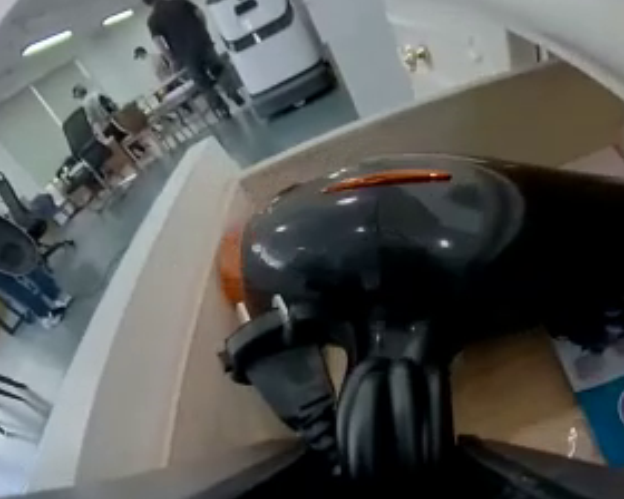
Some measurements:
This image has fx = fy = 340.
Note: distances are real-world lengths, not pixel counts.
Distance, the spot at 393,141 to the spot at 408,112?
Somewhere around 1.8 cm.

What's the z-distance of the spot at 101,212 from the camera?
The camera is 360.5 cm from the spot at 101,212.

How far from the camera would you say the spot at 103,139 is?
The spot at 103,139 sits about 337.0 cm away.

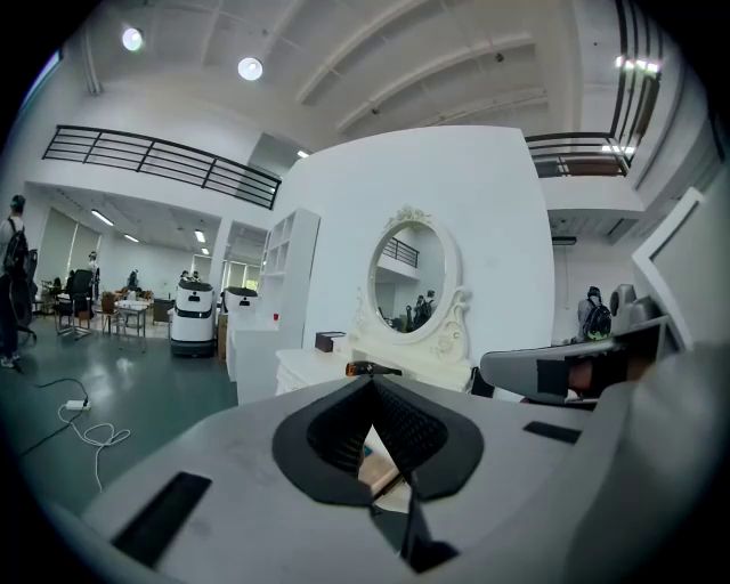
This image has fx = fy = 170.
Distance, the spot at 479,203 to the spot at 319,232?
Somewhere around 135.5 cm.

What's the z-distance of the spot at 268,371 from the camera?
The camera is 128.8 cm from the spot at 268,371.

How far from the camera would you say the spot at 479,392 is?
The spot at 479,392 sits about 50.1 cm away.

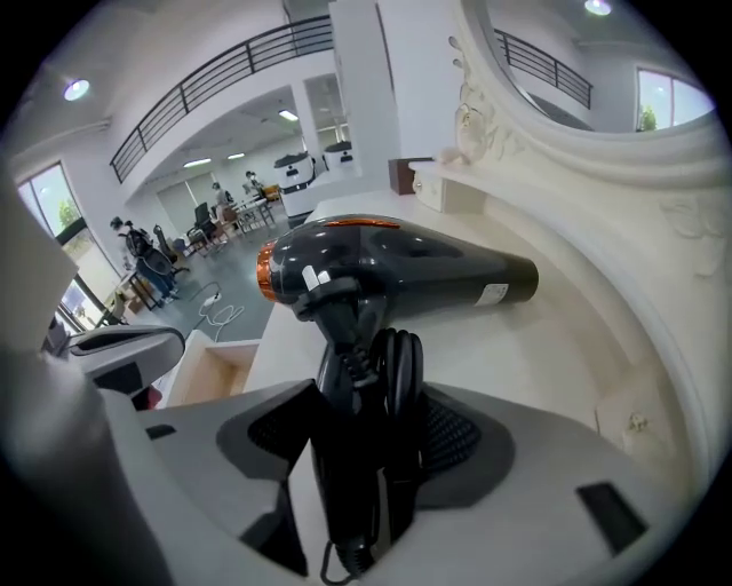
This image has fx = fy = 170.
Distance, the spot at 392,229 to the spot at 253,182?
Somewhere around 533.8 cm.

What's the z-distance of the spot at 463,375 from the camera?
The camera is 11.5 cm from the spot at 463,375.

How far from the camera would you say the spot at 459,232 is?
The spot at 459,232 sits about 25.9 cm away.

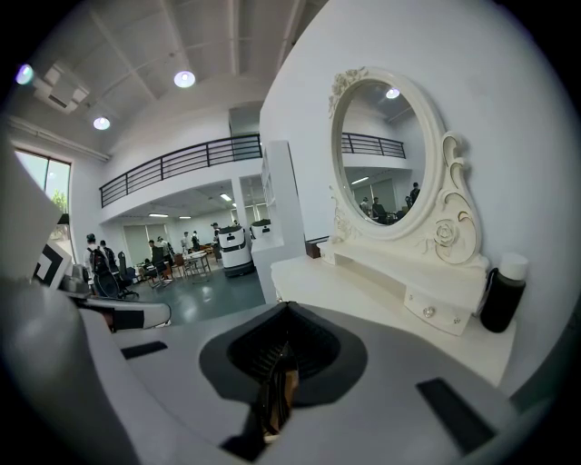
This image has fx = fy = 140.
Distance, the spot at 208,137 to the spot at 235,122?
Somewhere around 112.6 cm.

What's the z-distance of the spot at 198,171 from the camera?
The camera is 309.4 cm from the spot at 198,171.

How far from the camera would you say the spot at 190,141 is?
The spot at 190,141 sits about 299.3 cm away.

